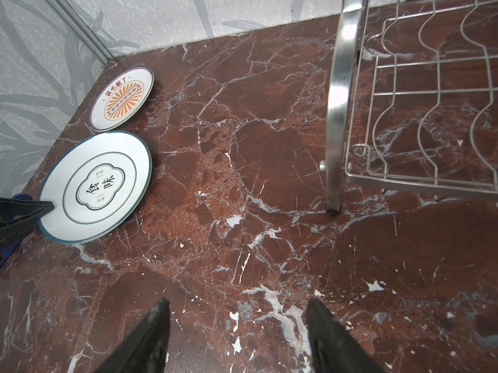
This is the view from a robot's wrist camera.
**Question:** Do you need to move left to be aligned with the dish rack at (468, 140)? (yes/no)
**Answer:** No.

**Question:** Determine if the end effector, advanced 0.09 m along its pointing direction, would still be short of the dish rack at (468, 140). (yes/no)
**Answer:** Yes.

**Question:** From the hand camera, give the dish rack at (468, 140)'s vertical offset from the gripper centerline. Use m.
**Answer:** up: 0.032

